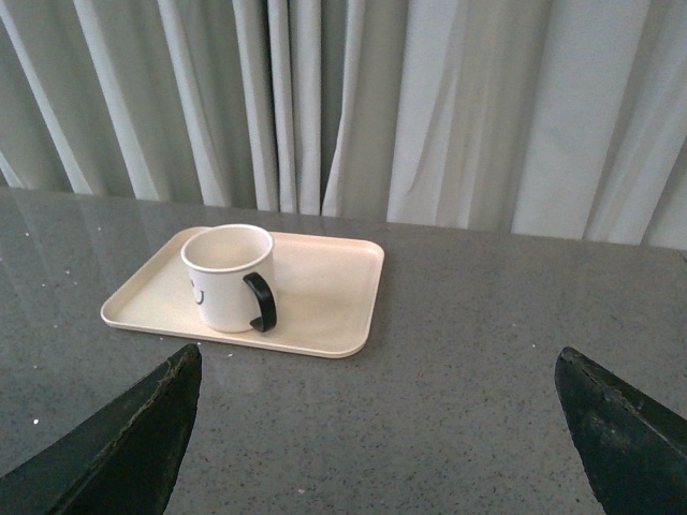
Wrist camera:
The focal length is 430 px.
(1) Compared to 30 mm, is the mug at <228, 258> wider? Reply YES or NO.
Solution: YES.
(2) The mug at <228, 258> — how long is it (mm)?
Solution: Roughly 116 mm.
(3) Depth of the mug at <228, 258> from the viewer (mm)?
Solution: I'd estimate 474 mm.
